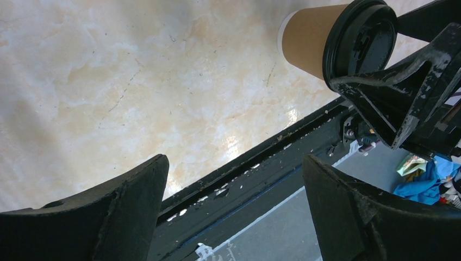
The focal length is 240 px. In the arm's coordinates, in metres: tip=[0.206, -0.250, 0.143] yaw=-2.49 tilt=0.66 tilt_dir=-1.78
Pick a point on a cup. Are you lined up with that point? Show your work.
Cup: at (310, 46)
Where the gripper would land if it went straight down: (172, 102)
Error right in the image ≈ 0.128 m
Error up in the image ≈ 0.056 m
Image right, in the arm's axes = (cos(yaw), sin(yaw)) = (cos(-2.49), sin(-2.49)) = (-0.795, -0.606)
Image up, in the arm's axes = (-sin(yaw), cos(yaw)) = (0.606, -0.795)
Move = error right * image right + error up * image up = 0.128 * (-0.795, -0.606) + 0.056 * (0.606, -0.795) = (-0.068, -0.122) m
Goal = tip + move = (0.206, -0.250) + (-0.068, -0.122) = (0.138, -0.372) m
Distance to move = sqrt((-0.068)^2 + (-0.122)^2) = 0.140 m
Lined up (within 0.02 m)? 0.140 >= 0.02, so no
